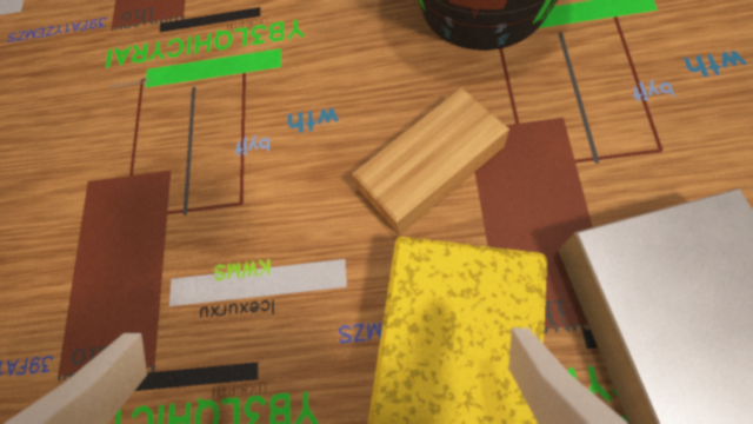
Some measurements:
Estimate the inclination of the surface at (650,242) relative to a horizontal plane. 0 degrees
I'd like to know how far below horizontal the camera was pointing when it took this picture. 69 degrees
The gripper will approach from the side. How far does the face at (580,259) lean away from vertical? 1 degree
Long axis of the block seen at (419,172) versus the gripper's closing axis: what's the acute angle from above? 39 degrees
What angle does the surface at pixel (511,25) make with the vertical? 13 degrees
